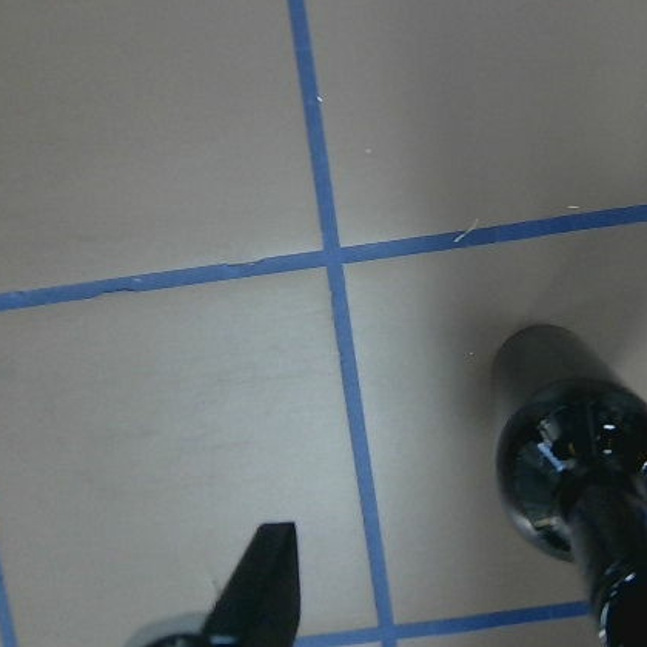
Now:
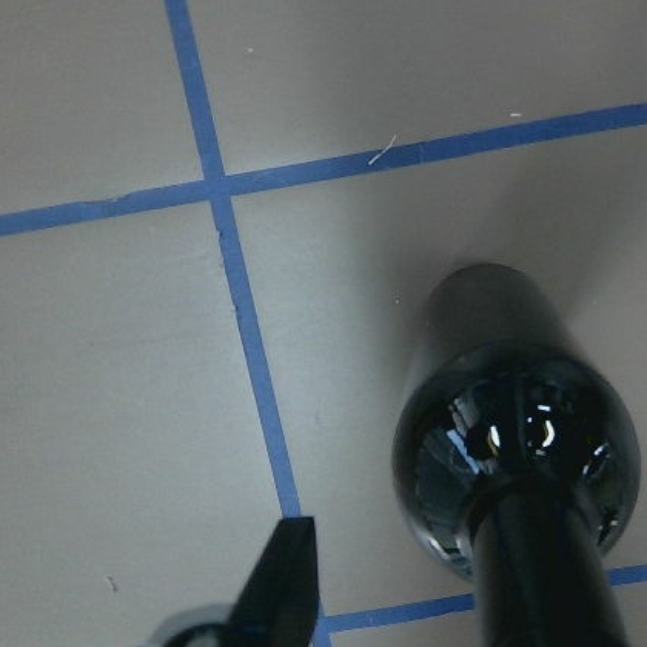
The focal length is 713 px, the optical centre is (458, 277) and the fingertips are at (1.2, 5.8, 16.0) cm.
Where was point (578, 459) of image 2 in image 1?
[633, 464]
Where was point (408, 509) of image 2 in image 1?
[509, 502]
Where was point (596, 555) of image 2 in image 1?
out of view
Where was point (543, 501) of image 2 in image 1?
[613, 490]
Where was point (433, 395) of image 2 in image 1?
[525, 418]
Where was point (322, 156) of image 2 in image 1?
[418, 234]
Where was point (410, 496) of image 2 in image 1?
[511, 492]
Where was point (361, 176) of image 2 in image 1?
[447, 251]
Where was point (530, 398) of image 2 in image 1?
[598, 419]
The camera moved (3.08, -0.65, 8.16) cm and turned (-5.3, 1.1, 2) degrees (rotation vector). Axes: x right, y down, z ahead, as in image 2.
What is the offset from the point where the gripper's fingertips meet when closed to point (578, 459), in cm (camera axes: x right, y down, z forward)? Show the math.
Same point in image 1: (633, 464)
Lens distortion: small
Without the rotation = (633, 464) rotated by (5.3, -1.1, -2) degrees = (620, 389)
Parallax in y = 389 - 459 = -70 px
Pixels from centre = 389 - 277 = 112 px
Depth = (focal length * move down - pixels from centre * move ahead) / parallax = (713 * (-0.65) - 112 * 8.16) / (-70) = (-463.45 - 913.92) / (-70) = -1377.37 / (-70) = 19.7 cm
Right of the camera = (x - centre x) * depth / focal length = (578 - 458) * 19.7 / 713 = 3.3 cm
Down from the camera = (y - centre y) * depth / focal length = (459 - 277) * 19.7 / 713 = 5.0 cm
From the fingertips = (right, down, depth) - fingertips = (3.3, 5.0, 19.7) - (1.2, 5.8, 16.0) = (2.1, -0.8, 3.7) cm
Between the fingers? no
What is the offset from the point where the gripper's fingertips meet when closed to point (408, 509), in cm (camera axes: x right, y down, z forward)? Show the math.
Same point in image 1: (509, 502)
Lens distortion: small
Without the rotation = (509, 502) rotated by (5.3, -1.1, -2) degrees = (501, 430)
Parallax in x = 501 - 408 = 93 px
Pixels from centre = 501 - 458 = 43 px
Depth = (focal length * move right - pixels from centre * move ahead) / parallax = (713 * 3.08 - 43 * 8.16) / 93 = (2196.04 - 350.88) / 93 = 1845.16 / 93 = 19.8 cm
Right of the camera = (x - centre x) * depth / focal length = (408 - 458) * 19.8 / 713 = -1.4 cm
Down from the camera = (y - centre y) * depth / focal length = (509 - 277) * 19.8 / 713 = 6.4 cm
From the fingertips = (right, down, depth) - fingertips = (-1.4, 6.4, 19.8) - (1.2, 5.8, 16.0) = (-2.6, 0.6, 3.8) cm
Between the fingers? no
